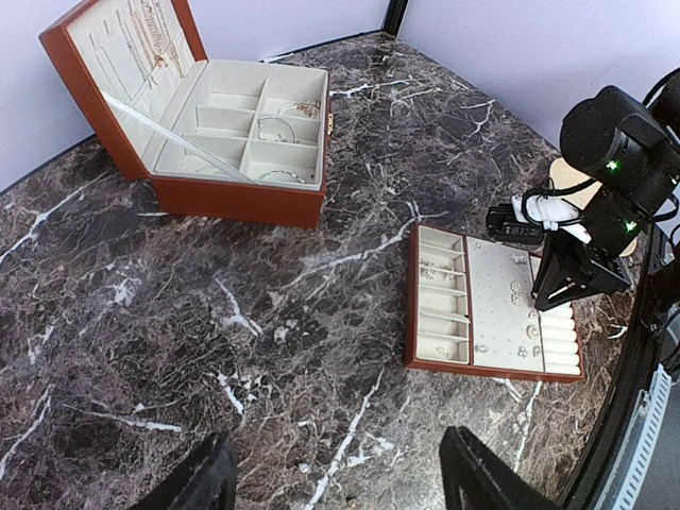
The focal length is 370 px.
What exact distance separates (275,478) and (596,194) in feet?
1.216

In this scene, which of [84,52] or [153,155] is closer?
[84,52]

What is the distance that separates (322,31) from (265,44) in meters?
0.145

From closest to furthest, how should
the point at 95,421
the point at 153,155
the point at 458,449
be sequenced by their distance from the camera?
1. the point at 458,449
2. the point at 95,421
3. the point at 153,155

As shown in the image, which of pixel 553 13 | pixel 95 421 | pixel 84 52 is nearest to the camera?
pixel 84 52

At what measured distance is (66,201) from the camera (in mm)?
352

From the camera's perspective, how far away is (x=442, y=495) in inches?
3.12

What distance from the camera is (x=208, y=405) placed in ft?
0.912

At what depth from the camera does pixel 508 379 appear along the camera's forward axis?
1.092 ft

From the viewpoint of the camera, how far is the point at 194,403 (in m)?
0.277

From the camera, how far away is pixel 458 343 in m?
0.324

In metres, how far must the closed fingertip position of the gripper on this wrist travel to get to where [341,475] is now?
0.215

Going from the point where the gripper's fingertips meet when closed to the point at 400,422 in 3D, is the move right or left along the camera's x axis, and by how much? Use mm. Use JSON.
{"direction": "right", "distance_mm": 59}

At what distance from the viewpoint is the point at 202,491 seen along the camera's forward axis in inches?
2.59

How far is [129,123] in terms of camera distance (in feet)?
0.921

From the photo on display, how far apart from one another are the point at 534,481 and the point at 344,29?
83.8 cm

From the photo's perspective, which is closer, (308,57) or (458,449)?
(458,449)

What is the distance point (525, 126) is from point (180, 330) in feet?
2.181

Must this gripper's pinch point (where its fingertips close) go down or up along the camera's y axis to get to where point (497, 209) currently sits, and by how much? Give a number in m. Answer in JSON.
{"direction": "up", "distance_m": 0.095}

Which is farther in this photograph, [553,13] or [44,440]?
[553,13]

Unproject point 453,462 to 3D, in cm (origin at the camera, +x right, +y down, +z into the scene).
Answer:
(2.9, 4.8, 7.3)

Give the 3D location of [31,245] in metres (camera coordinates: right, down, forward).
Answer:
(-0.337, -0.012, 0.314)

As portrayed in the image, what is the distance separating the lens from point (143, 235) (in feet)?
1.144

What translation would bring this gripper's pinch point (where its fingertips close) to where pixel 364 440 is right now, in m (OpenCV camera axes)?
(0.027, 0.103, 0.192)

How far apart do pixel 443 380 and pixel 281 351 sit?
6.12 inches

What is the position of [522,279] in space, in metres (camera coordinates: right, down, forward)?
(0.215, 0.026, 0.373)

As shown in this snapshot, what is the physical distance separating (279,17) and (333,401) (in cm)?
60.2
